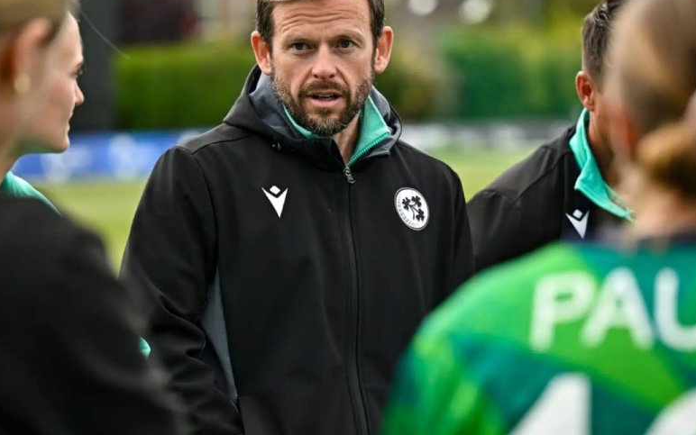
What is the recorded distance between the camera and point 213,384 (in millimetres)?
3962

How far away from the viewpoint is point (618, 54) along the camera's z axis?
6.56 ft

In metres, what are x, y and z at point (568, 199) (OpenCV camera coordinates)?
(0.69, -0.06, 4.60)

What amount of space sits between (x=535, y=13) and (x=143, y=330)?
6752 centimetres

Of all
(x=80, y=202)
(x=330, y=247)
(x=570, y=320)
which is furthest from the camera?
(x=80, y=202)

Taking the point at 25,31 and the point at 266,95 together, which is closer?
the point at 25,31

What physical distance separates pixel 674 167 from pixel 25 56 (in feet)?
2.97

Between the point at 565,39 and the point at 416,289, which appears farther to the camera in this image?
the point at 565,39

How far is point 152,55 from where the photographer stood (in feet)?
137

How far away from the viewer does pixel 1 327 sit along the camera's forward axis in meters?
1.88

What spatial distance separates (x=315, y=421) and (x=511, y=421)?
83.2 inches

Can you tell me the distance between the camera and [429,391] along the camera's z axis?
1995 mm

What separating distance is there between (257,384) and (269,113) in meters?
0.85

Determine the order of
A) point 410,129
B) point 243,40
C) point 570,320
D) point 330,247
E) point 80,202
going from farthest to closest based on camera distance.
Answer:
point 243,40, point 410,129, point 80,202, point 330,247, point 570,320

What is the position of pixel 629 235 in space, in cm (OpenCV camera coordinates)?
(38, 2, 196)

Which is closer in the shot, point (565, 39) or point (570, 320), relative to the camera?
point (570, 320)

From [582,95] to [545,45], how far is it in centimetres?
4614

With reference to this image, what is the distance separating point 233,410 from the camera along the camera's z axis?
3986 millimetres

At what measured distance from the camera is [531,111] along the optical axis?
48763 millimetres

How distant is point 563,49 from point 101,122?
22.9m

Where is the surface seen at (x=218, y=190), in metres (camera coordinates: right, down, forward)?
(-0.37, -0.08, 4.16)

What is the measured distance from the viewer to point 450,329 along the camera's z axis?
6.54 ft

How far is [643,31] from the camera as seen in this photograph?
76.8 inches
